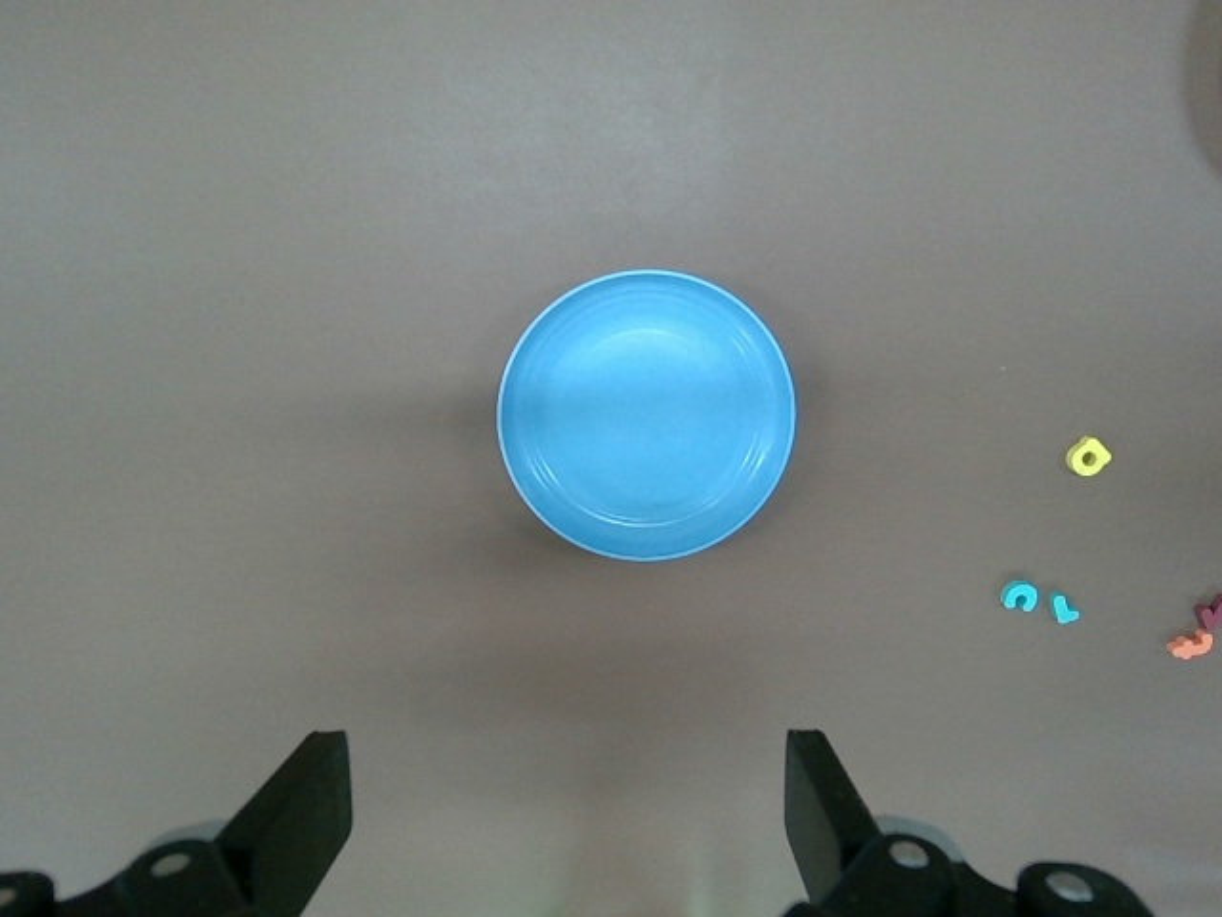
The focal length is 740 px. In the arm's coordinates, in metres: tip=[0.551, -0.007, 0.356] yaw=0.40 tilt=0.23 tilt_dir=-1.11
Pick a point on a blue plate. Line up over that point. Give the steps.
Blue plate: at (646, 400)
Spot straight below the gripper: (593, 395)
Error right in the image ≈ 0.037 m
Error up in the image ≈ -0.003 m
Image right, in the arm's axes = (cos(yaw), sin(yaw)) = (cos(0.40), sin(0.40)) = (0.921, 0.389)
Image up, in the arm's axes = (-sin(yaw), cos(yaw)) = (-0.389, 0.921)
Move = error right × image right + error up × image up = 0.037 × (0.921, 0.389) + (-0.003) × (-0.389, 0.921) = (0.035, 0.012) m
New position = tip + move = (0.551, -0.007) + (0.035, 0.012) = (0.586, 0.005) m
Distance to move = √(0.035² + 0.012²) = 0.037 m
Lined up before the move (within 0.02 m)? 0.037 ≥ 0.02, so no
